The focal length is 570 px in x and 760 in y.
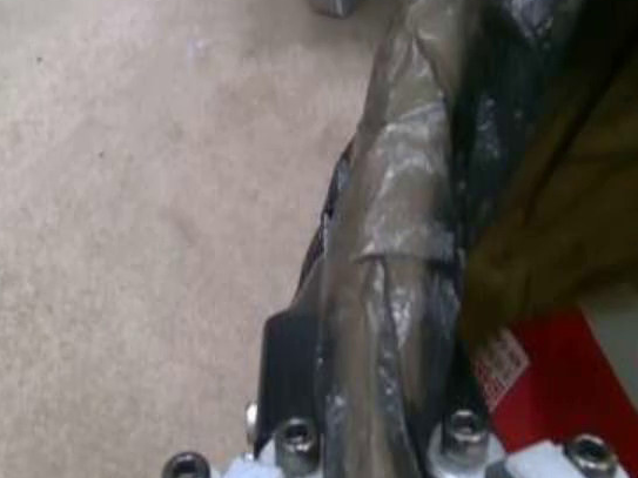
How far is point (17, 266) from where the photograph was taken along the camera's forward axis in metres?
0.609

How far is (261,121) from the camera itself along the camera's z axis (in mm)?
720

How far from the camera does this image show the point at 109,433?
487 mm

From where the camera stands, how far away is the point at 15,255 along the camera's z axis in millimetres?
619

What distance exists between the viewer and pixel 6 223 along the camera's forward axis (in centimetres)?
65.0

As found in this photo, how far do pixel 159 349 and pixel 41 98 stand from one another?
0.416 m

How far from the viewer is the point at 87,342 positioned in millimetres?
545

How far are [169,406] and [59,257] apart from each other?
0.210 m

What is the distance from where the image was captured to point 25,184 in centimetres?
68.7

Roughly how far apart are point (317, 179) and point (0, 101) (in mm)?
479

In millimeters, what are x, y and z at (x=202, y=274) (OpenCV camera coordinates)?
(-119, 27, 584)

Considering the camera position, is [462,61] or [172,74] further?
[172,74]

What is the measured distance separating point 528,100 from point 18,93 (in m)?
0.833

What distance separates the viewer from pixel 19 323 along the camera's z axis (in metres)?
0.563

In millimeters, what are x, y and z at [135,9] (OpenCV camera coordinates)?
(-293, -274, 923)

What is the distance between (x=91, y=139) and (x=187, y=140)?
0.429 feet

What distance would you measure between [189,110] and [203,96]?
0.088 feet

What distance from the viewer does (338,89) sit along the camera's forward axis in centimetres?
74.3

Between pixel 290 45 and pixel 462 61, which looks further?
pixel 290 45

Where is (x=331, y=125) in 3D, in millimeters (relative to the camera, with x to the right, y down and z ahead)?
(16, -102, 702)
